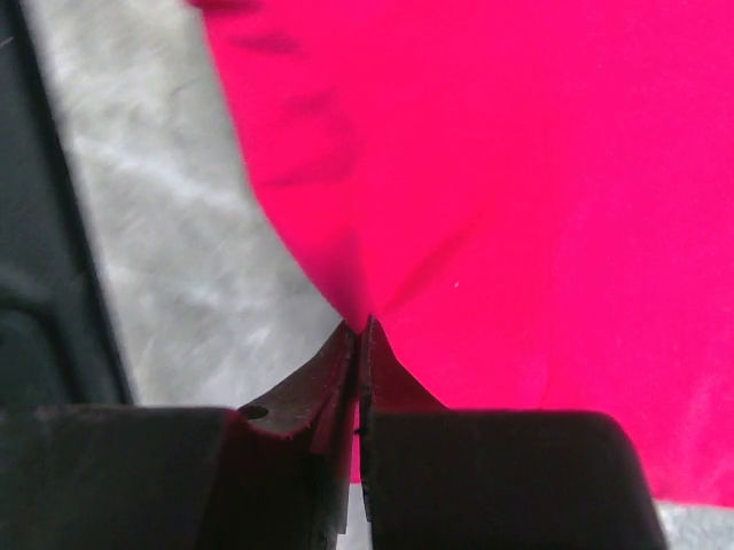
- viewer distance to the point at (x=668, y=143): 0.13 metres
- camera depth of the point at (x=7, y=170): 0.13 metres
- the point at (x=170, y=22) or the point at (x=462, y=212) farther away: The point at (x=462, y=212)
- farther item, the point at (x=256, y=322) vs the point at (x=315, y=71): The point at (x=256, y=322)
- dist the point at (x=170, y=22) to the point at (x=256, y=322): 0.09 metres
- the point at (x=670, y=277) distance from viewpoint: 0.15 metres
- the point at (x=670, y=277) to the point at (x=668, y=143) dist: 0.05 metres
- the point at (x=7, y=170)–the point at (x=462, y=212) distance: 0.13 metres
